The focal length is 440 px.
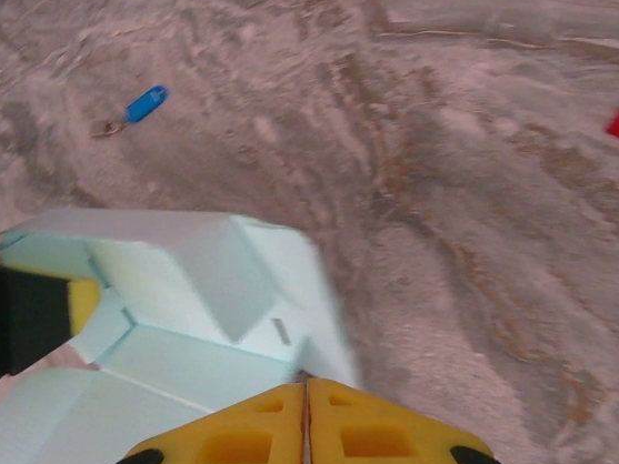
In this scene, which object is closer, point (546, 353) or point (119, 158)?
point (546, 353)

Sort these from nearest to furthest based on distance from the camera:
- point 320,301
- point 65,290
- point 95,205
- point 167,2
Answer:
point 320,301 → point 65,290 → point 95,205 → point 167,2

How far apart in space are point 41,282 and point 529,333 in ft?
0.95

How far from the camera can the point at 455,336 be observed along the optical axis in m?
0.28

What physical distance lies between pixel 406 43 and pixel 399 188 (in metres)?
0.13

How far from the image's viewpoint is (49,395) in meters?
0.27

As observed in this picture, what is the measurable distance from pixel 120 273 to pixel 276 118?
0.600 feet

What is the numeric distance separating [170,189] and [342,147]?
0.508ft

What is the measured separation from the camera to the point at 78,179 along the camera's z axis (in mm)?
414

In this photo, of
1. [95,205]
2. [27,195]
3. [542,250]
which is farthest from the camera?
[27,195]

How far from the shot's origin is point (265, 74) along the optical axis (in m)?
0.39

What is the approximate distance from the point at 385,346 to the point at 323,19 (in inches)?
11.36

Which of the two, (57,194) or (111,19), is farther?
(111,19)

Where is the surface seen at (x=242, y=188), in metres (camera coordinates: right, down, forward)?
(-0.055, -0.036, 0.359)

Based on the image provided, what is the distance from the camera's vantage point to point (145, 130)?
16.10 inches

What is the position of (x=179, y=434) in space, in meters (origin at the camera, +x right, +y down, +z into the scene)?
(-0.021, 0.033, 0.069)

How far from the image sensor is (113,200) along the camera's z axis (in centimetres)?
39.3

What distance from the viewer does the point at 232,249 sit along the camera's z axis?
0.18 meters

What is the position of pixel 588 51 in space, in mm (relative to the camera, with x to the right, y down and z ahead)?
(200, -130, 314)

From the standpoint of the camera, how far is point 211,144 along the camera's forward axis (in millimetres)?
382

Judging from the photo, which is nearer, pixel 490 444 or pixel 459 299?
pixel 490 444

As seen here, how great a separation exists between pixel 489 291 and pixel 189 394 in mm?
197

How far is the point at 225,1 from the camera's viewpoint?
0.43 metres
